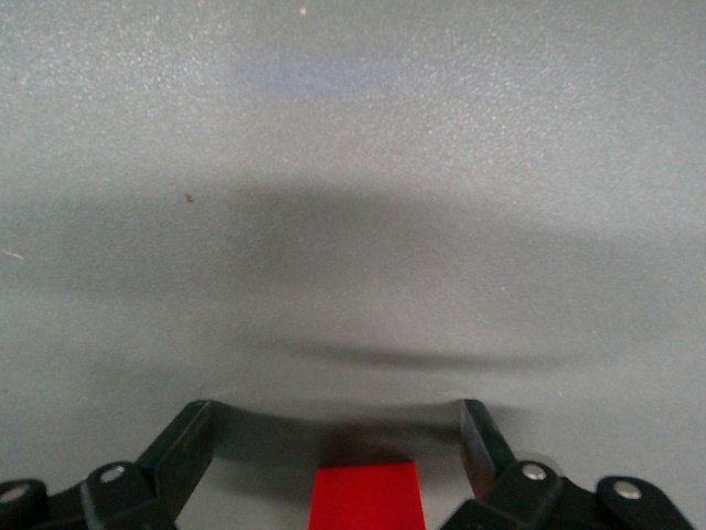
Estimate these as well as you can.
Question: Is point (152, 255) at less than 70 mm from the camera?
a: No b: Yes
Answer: a: No

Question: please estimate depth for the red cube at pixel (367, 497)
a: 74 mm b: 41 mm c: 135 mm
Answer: c: 135 mm

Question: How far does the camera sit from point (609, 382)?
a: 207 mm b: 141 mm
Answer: b: 141 mm

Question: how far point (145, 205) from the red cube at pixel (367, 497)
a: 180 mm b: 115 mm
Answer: b: 115 mm

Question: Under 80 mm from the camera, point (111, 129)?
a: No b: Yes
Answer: a: No

